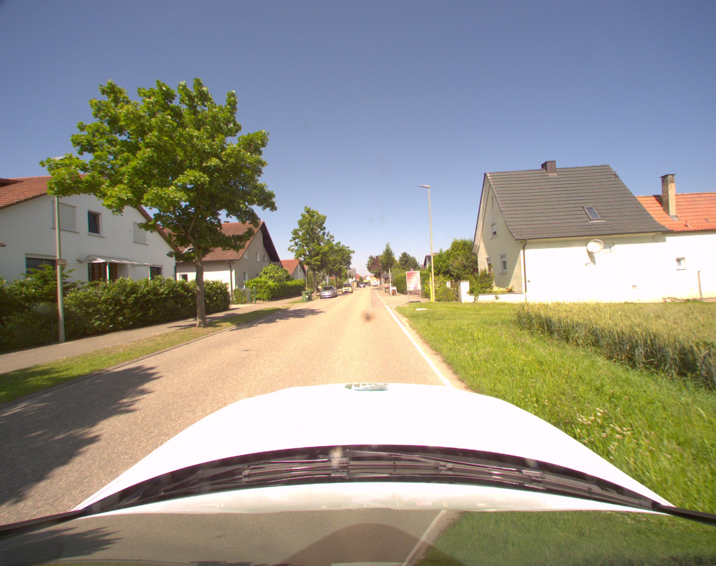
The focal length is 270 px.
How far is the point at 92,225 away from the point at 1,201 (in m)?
4.63

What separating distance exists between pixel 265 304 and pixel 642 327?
79.9 ft

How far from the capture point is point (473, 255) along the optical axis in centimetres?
2742

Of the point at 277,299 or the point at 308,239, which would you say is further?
the point at 308,239

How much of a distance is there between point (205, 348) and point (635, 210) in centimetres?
2606

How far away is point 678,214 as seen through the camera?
713 inches

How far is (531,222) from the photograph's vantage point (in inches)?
721

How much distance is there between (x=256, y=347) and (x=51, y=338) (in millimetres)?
7977

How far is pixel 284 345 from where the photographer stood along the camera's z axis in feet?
22.6

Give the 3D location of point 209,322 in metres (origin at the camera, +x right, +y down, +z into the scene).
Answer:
(-7.25, 1.92, 12.66)

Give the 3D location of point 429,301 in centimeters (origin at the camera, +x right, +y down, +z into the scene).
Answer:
(436, 130, 1771)

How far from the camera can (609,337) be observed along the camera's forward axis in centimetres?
515

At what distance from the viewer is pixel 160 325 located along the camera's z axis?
40.7 ft

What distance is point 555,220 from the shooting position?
18.3 metres

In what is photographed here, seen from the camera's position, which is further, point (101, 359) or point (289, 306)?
point (289, 306)

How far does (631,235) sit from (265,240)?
120 feet

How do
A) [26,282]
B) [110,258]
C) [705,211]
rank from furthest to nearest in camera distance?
1. [705,211]
2. [110,258]
3. [26,282]

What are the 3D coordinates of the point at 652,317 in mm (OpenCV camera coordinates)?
(6195, 754, 5738)

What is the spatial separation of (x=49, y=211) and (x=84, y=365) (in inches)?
480

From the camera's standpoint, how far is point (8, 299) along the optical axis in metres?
9.81

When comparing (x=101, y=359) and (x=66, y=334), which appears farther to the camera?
(x=66, y=334)

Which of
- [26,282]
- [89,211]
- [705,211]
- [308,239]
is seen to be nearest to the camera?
[26,282]

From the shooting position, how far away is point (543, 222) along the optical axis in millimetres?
18241
